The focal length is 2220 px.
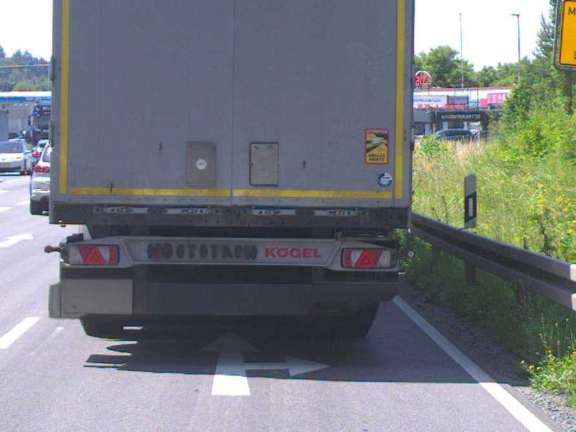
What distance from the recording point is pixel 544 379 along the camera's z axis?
50.3 feet

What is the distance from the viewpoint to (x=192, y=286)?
15963 mm

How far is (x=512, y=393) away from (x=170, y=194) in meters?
2.72

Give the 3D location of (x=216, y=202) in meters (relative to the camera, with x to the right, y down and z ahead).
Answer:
(-0.50, -0.10, 15.26)

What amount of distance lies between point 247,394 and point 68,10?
289 centimetres

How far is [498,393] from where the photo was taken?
14.4 m

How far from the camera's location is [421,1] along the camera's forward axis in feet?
50.0

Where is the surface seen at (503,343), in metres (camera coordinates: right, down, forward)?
(1.81, 1.06, 18.53)

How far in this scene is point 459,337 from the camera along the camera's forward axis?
741 inches

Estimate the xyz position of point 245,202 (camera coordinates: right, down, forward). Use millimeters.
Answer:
(-291, -97, 15254)

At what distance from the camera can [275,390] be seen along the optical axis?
14.6m

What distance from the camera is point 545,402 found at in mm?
14264

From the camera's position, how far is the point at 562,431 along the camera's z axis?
12500 mm

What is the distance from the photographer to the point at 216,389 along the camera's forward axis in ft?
48.5
